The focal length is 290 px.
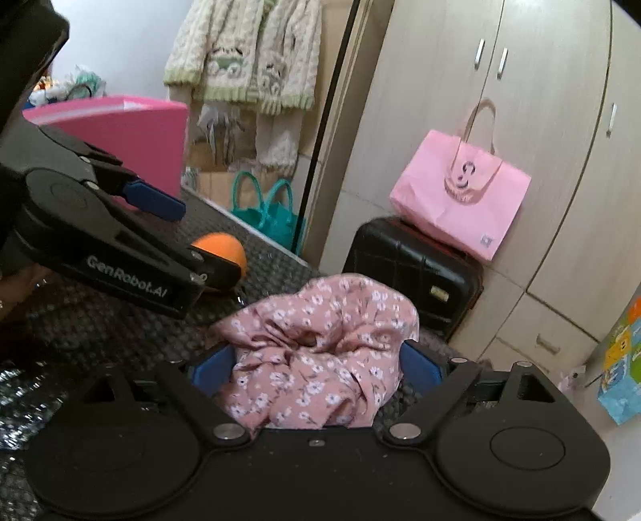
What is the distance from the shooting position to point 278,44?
825 mm

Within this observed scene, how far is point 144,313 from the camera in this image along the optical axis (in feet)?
0.572

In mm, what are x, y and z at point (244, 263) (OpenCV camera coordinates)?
(-51, -11, 207)

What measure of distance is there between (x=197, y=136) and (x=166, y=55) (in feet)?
1.760

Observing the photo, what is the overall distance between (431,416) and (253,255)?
0.225 m

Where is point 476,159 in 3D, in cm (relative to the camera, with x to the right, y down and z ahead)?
(42.0, -31.3, 65.7)

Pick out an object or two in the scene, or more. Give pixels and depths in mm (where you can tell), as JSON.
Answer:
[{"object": "crumpled pink floral cloth", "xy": [316, 353], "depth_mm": 126}, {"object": "sponge", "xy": [224, 248]}]

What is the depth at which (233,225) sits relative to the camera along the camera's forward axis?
0.302 metres

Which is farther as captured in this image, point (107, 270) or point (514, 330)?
point (514, 330)

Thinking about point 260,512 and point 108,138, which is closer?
point 260,512

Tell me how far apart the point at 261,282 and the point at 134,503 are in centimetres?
20.4

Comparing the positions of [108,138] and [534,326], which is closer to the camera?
[108,138]

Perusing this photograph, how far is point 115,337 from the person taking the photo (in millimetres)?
152

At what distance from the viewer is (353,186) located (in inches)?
38.95

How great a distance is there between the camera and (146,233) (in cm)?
11.4

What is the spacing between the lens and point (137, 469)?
3.9 cm

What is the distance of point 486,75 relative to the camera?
59.6 cm

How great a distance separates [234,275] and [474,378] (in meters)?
0.147
